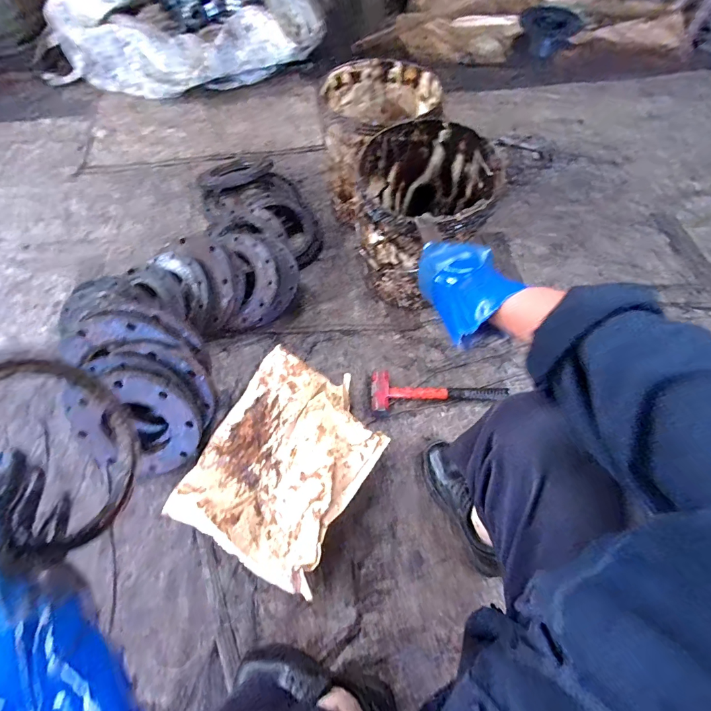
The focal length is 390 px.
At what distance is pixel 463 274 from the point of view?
0.495m

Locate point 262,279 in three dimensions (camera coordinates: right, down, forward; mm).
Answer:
(-221, -180, 918)

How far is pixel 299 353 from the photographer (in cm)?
91.1

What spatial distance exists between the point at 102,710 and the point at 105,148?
1505 mm

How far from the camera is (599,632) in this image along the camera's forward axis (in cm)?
23.6

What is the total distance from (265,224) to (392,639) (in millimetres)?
947

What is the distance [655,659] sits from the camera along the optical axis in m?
0.201

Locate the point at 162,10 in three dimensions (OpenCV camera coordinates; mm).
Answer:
(-815, -1461, 1635)

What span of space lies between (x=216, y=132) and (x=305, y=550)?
130.8 centimetres

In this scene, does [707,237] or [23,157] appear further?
[23,157]

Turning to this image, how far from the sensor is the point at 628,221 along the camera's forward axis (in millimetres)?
1046

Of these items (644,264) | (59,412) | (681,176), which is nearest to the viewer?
(59,412)

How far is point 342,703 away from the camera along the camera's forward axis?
1.831ft

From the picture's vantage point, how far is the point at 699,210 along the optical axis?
104.5cm

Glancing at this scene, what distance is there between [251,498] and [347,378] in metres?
0.315

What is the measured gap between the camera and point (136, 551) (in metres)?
0.731

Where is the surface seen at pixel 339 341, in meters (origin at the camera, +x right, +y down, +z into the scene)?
(-0.040, -0.035, 0.940)

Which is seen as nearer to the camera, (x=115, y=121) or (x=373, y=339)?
(x=373, y=339)

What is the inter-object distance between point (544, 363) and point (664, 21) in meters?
1.765

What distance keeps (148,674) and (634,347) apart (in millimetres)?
863

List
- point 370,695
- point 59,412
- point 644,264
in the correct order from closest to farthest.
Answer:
point 370,695
point 59,412
point 644,264

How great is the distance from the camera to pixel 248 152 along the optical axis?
1206 millimetres

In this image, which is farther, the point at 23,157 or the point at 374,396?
the point at 23,157
